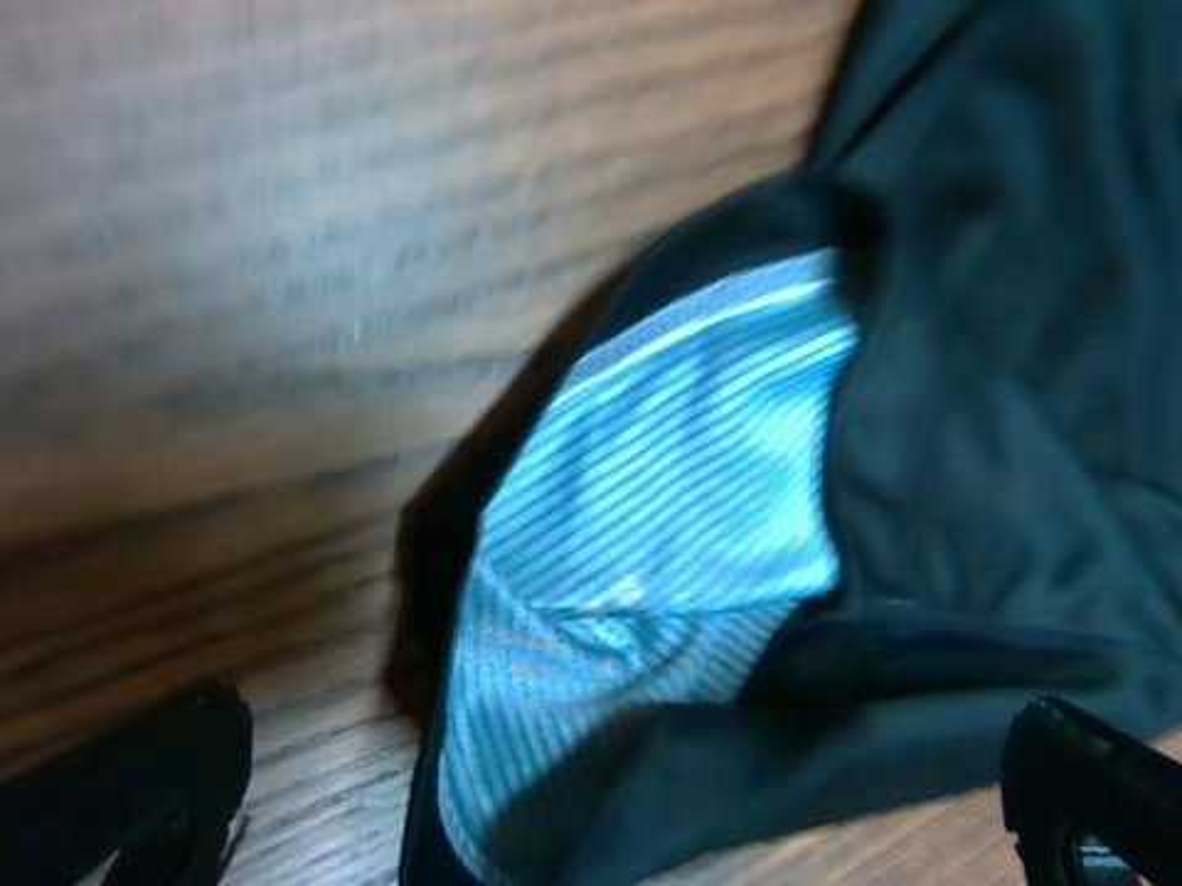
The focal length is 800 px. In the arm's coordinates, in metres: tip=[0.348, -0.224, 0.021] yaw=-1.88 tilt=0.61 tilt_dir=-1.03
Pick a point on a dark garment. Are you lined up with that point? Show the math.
Dark garment: at (1119, 454)
Where the gripper would land if it went straight down: (540, 660)
Gap right in the image ≈ 0.137 m
Gap up in the image ≈ 0.032 m
Image right, in the arm's axes = (cos(yaw), sin(yaw)) = (cos(-1.88), sin(-1.88)) = (-0.304, -0.953)
Image up, in the arm's axes = (-sin(yaw), cos(yaw)) = (0.953, -0.304)
Move = gap right · image right + gap up · image up = 0.137 · (-0.304, -0.953) + 0.032 · (0.953, -0.304) = (-0.011, -0.140) m
New position = tip + move = (0.348, -0.224) + (-0.011, -0.140) = (0.337, -0.364) m
Length of the move = √((-0.011)² + (-0.140)²) = 0.140 m
Lined up (within 0.02 m)? 0.140 ≥ 0.02, so no
